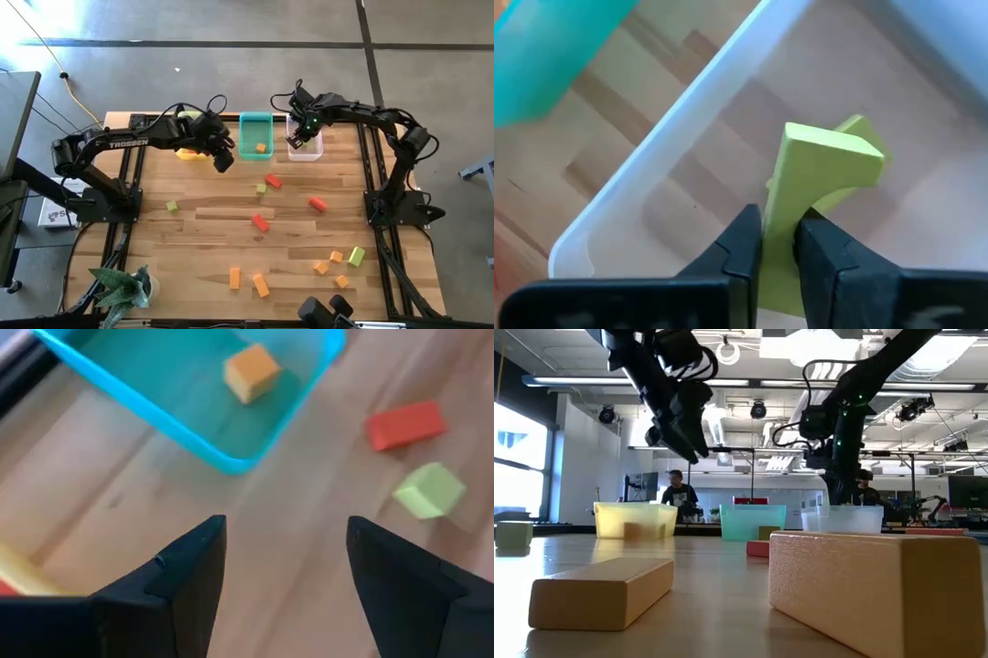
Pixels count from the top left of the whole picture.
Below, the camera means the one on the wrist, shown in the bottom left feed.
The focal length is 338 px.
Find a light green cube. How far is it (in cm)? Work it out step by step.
Location: (430, 488)
Endpoints: (410, 512), (450, 472)
Size in pixels = √((450 − 410)² + (512 − 472)²) = 57 px
Real size ≈ 4.2 cm
Depth = focal length × real size / size in pixels = 338 × 4.2 / 57 = 24.9 cm
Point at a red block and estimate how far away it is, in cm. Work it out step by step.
Location: (405, 425)
Endpoints: (366, 436), (441, 416)
Size in pixels = √((441 − 366)² + (436 − 416)²) = 78 px
Real size ≈ 6.5 cm
Depth = focal length × real size / size in pixels = 338 × 6.5 / 78 = 28.2 cm
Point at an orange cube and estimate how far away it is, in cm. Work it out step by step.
Location: (251, 372)
Endpoints: (228, 387), (273, 357)
Size in pixels = √((273 − 228)² + (387 − 357)²) = 54 px
Real size ≈ 4.4 cm
Depth = focal length × real size / size in pixels = 338 × 4.4 / 54 = 27.5 cm
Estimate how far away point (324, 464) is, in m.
0.271
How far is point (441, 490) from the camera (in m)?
0.245
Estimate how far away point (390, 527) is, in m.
0.263
